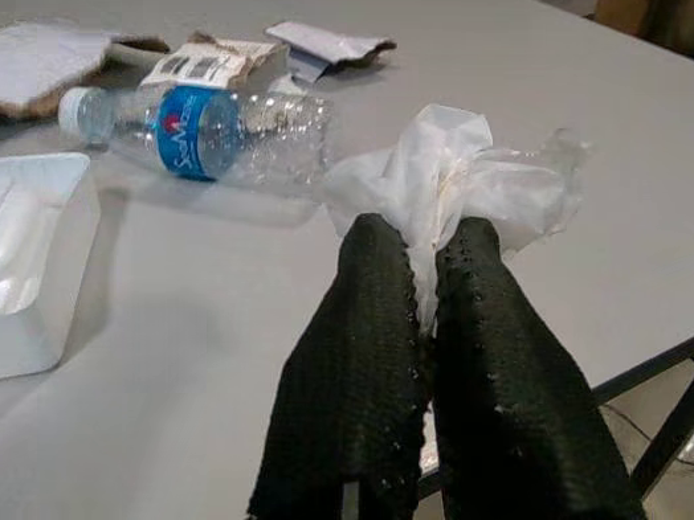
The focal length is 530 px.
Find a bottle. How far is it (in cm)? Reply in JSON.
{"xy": [260, 142], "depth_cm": 28.4}
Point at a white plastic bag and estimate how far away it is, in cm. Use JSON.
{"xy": [445, 175], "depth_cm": 9.5}
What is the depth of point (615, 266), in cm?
26.7
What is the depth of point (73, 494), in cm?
16.0
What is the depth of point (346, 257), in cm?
8.0
